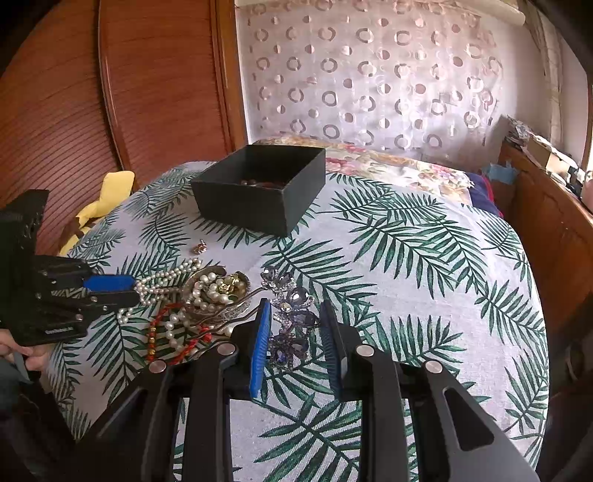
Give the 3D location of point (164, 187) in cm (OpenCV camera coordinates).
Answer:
(-25.4, -12.1, 37.9)

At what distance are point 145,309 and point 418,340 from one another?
239 millimetres

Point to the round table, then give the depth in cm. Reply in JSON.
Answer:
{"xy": [426, 260], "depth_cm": 20.0}

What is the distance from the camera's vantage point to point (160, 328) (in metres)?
0.163

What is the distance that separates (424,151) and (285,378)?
6.936 feet

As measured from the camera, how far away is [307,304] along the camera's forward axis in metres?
0.122

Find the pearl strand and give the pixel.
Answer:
(163, 278)

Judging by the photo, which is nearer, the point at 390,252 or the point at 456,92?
the point at 390,252

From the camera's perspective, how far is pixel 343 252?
21.7 cm

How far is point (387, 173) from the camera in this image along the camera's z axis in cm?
102.2

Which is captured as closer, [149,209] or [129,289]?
[129,289]

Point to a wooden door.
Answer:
(74, 111)

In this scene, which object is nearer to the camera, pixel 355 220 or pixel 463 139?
pixel 355 220

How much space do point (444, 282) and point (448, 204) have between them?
0.158 meters

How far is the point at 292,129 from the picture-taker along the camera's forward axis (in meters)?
2.019

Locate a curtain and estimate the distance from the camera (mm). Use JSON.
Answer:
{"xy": [371, 74], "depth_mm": 1398}

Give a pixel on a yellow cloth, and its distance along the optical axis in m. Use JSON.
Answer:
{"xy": [108, 197], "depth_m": 0.493}

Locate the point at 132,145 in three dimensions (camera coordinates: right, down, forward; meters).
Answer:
(-0.698, -0.447, 0.710)

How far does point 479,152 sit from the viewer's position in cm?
136.2

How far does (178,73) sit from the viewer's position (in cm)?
76.0

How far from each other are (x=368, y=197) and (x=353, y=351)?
0.814 feet

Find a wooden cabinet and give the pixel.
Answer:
(549, 223)

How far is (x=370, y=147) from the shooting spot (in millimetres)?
1846
